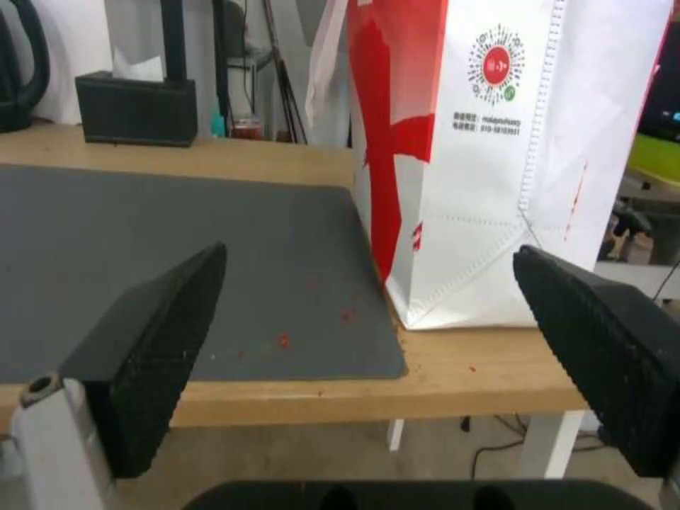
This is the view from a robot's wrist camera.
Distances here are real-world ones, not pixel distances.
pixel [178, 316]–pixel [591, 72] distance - 32.5 cm
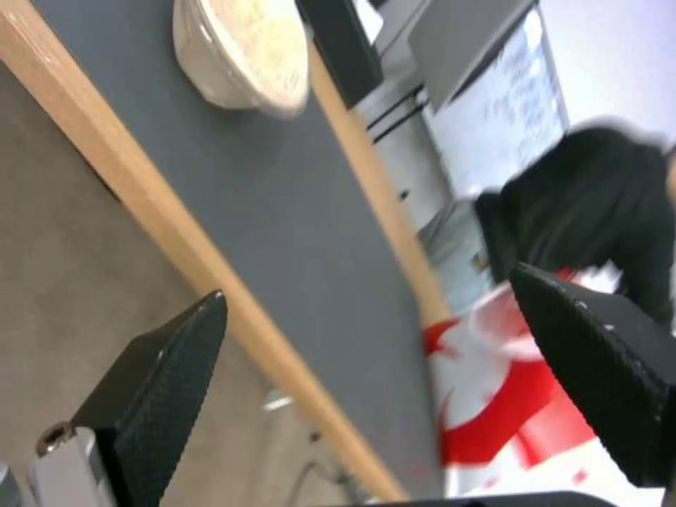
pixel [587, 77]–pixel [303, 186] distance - 269.7 cm
